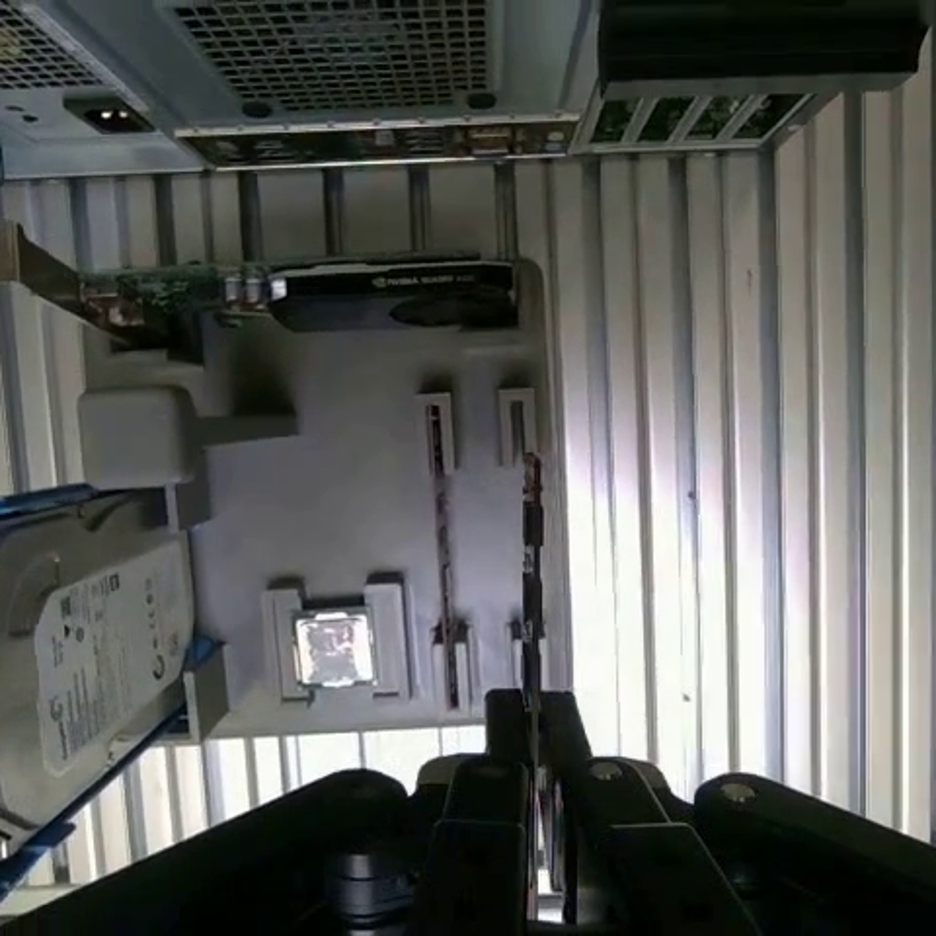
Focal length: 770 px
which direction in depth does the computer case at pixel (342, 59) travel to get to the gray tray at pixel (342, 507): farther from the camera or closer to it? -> Farther.
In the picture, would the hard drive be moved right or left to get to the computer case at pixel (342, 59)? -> Right.
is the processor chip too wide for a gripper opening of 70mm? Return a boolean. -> False
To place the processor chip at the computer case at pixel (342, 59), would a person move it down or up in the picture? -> Up.
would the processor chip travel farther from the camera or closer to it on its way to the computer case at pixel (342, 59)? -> Closer.
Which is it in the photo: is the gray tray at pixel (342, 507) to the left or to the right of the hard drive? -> Right.
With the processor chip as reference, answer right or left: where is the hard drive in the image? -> Left.
